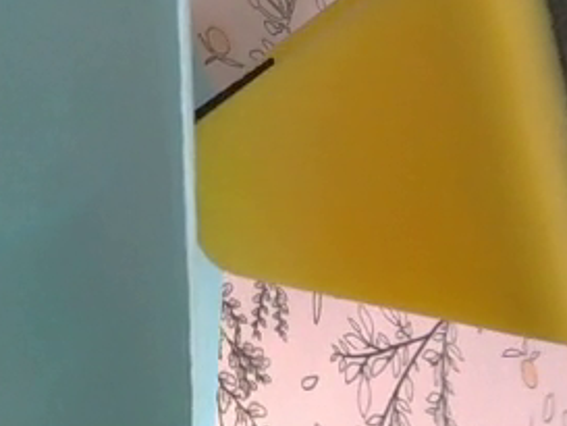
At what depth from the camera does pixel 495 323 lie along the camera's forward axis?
0.07 m

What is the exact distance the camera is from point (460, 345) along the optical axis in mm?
216

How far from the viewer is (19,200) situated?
10.4 cm

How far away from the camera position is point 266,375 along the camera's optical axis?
15.8 cm

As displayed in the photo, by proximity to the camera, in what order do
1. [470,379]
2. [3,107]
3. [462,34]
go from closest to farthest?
1. [462,34]
2. [3,107]
3. [470,379]

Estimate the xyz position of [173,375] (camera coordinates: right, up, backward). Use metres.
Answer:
(-0.015, -0.022, -0.106)

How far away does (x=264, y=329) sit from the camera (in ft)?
0.53

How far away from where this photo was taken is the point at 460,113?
6.7 centimetres

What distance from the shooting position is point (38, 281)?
10.4 cm

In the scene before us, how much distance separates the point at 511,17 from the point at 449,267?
21mm

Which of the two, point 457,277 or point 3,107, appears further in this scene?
point 3,107

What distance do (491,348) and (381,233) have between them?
165 millimetres

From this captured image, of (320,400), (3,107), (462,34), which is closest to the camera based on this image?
(462,34)

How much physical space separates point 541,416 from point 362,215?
0.606ft

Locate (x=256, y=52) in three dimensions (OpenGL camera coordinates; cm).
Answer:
(-0.7, 3.7, -18.9)

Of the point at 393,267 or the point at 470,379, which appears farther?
the point at 470,379

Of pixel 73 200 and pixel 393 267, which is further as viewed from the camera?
pixel 73 200

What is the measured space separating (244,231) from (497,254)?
0.03 m

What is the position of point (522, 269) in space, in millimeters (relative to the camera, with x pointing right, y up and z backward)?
(19, -4, -67)

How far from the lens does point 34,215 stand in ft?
0.34

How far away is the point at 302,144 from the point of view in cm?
7.5
